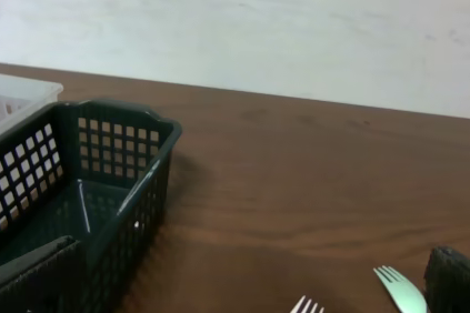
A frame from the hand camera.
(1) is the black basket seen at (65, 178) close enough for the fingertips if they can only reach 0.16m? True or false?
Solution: false
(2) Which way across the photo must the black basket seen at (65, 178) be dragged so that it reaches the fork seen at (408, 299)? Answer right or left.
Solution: right
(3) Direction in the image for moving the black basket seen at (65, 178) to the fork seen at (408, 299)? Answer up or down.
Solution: down
